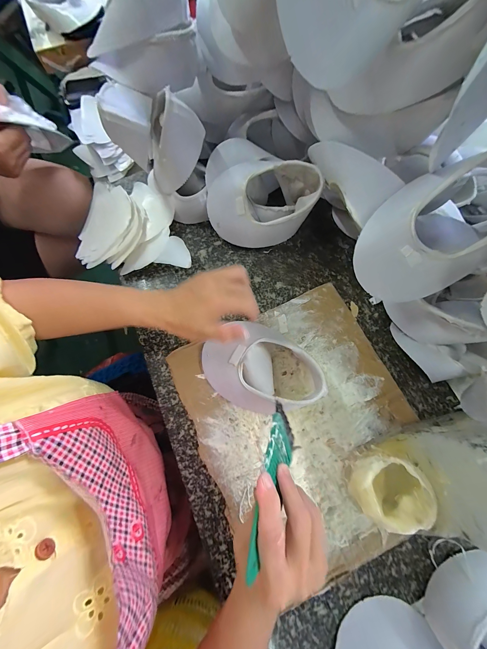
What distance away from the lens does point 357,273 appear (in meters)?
0.27

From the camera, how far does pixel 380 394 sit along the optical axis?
13.02 inches

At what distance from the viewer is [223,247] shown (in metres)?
0.41

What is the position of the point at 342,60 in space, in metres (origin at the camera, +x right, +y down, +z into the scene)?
(0.081, -0.216, 0.198)

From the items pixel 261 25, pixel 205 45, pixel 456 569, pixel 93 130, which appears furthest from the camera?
pixel 93 130

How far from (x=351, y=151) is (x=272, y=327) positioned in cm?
22.8

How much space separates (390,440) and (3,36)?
2.54 metres

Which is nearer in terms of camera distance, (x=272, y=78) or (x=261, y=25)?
(x=261, y=25)

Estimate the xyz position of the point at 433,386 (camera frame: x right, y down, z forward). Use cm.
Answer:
(26.4, 8.6, 33.6)

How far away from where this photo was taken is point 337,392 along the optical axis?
1.082 ft

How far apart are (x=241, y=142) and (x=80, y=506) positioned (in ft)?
1.57

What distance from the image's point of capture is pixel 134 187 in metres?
0.45

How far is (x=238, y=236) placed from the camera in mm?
388

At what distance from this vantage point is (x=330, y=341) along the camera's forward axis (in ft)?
1.15

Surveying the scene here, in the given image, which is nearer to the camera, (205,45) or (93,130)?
(205,45)

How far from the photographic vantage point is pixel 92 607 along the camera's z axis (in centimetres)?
17.1

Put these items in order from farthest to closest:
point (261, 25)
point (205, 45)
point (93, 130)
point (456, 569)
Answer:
point (93, 130) > point (205, 45) > point (456, 569) > point (261, 25)

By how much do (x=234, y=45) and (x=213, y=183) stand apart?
0.14 meters

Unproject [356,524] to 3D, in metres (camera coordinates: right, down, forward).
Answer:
(0.135, 0.240, 0.291)

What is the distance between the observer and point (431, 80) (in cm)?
21.1

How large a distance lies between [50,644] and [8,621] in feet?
0.10

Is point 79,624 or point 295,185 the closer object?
point 79,624

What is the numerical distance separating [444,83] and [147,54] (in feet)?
1.07
